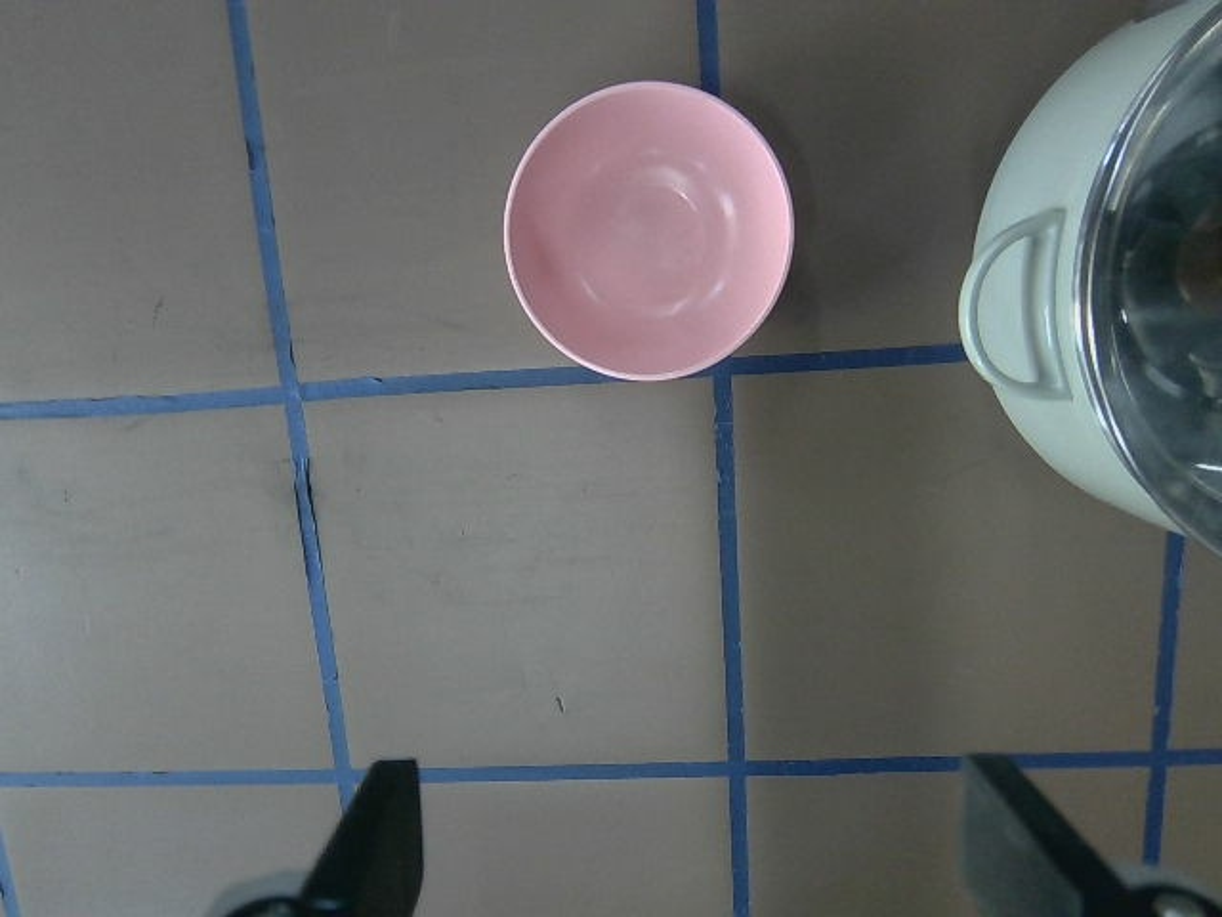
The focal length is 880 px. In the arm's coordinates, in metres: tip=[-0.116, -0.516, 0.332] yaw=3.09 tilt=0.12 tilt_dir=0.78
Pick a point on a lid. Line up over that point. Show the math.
Lid: pixel (1152, 230)
Where the gripper would land: (688, 448)
Gap right in the image ≈ 0.210 m
Gap up in the image ≈ 0.111 m
Image right, in the arm's axes = (cos(yaw), sin(yaw)) = (cos(3.09), sin(3.09)) = (-0.999, 0.052)
Image up, in the arm's axes = (-sin(yaw), cos(yaw)) = (-0.052, -0.999)
Move = gap right * image right + gap up * image up = 0.210 * (-0.999, 0.052) + 0.111 * (-0.052, -0.999) = (-0.216, -0.100) m
New position = tip + move = (-0.116, -0.516) + (-0.216, -0.100) = (-0.332, -0.616) m
Distance to move = sqrt((-0.216)^2 + (-0.100)^2) = 0.238 m
Already lined up (within 0.02 m)? 0.238 >= 0.02, so no
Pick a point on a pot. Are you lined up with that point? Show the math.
Pot: pixel (1093, 285)
Where the gripper would land: (688, 448)
Gap right in the image ≈ 0.151 m
Gap up in the image ≈ 0.087 m
Image right, in the arm's axes = (cos(yaw), sin(yaw)) = (cos(3.09), sin(3.09)) = (-0.999, 0.052)
Image up, in the arm's axes = (-sin(yaw), cos(yaw)) = (-0.052, -0.999)
Move = gap right * image right + gap up * image up = 0.151 * (-0.999, 0.052) + 0.087 * (-0.052, -0.999) = (-0.155, -0.079) m
New position = tip + move = (-0.116, -0.516) + (-0.155, -0.079) = (-0.271, -0.595) m
Distance to move = sqrt((-0.155)^2 + (-0.079)^2) = 0.174 m
Lined up (within 0.02 m)? 0.174 >= 0.02, so no
